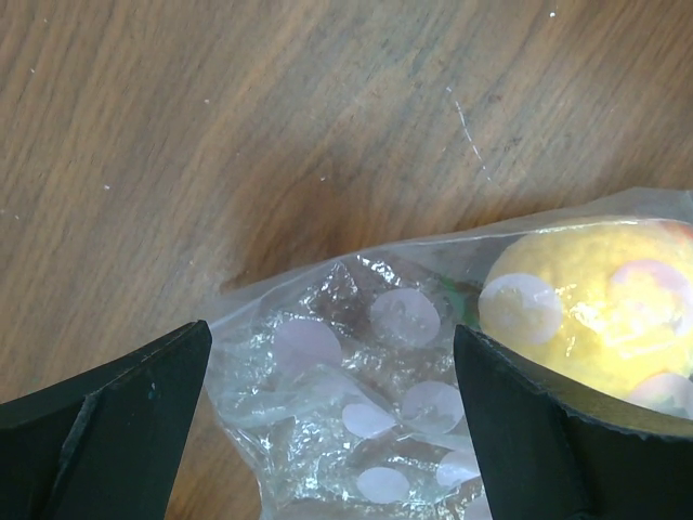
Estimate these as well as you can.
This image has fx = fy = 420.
(1) Let me know the depth of the surface at (96, 499).
(1) 0.083 m (2) 0.042 m (3) 0.163 m
Solution: 1
(2) What distance separates the surface at (154, 445) from the camera?
(1) 0.107 m (2) 0.228 m (3) 0.486 m
Solution: 1
(3) Depth ordering question: the surface at (76, 79) in front of the surface at (125, 352) relative to the camera?
(1) No (2) Yes
Solution: 2
(4) What's the depth of the surface at (30, 341) in this frame?
(1) 0.198 m (2) 0.399 m
Solution: 1
(5) Is the surface at (341, 316) nearer the camera than the surface at (105, 386), or is it the reverse?
(1) the surface at (105, 386) (2) the surface at (341, 316)
Solution: 1
